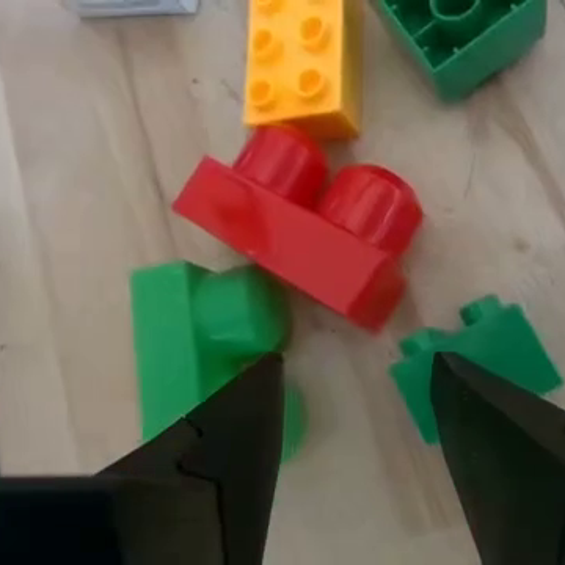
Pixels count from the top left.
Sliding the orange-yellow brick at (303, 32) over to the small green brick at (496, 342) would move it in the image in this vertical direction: down.
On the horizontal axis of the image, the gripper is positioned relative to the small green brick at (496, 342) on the left.
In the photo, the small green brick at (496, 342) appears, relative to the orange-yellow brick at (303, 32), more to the right.
